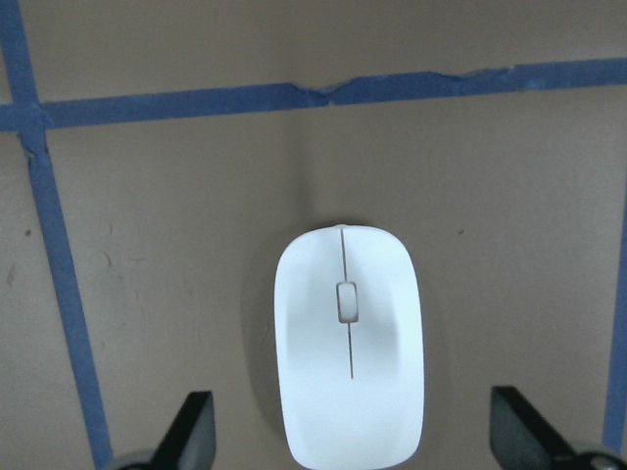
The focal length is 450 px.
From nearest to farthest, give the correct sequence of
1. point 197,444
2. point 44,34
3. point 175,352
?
1. point 197,444
2. point 44,34
3. point 175,352

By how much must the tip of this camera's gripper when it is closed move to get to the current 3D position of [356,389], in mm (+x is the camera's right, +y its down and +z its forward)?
(4, 3, 22)

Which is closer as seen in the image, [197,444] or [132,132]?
[197,444]

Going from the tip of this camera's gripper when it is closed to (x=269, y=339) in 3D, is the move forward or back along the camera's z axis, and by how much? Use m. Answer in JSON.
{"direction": "forward", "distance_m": 0.041}

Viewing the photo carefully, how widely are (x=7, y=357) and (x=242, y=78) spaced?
0.162m

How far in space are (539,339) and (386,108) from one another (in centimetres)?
12.3

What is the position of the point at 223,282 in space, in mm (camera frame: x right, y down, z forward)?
(-41, 22, 193)

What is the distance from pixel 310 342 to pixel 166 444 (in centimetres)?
7.3

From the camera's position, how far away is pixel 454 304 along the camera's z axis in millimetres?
197

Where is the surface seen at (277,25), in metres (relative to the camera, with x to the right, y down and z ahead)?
(-0.016, -0.077, 0.169)

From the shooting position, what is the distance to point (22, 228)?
187 millimetres

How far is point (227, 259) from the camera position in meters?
0.191

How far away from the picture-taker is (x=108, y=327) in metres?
0.198

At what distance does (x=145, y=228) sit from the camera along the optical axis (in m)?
0.187

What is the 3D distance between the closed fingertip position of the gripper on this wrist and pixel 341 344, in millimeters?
24

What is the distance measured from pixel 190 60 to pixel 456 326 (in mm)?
155

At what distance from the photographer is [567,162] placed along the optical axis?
18.3 cm

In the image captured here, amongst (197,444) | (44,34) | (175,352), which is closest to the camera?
(197,444)

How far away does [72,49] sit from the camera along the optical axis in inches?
6.68

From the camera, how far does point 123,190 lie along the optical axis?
0.183 m

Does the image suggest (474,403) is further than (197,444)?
Yes

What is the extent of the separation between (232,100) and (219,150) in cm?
2.0

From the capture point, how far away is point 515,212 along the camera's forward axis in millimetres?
187

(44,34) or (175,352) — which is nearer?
(44,34)

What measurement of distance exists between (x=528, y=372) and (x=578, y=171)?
0.301 feet

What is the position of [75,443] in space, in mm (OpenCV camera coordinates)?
(-115, 100, 212)

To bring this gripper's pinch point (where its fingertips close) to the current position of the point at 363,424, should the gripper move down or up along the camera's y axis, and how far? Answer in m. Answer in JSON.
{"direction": "down", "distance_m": 0.020}
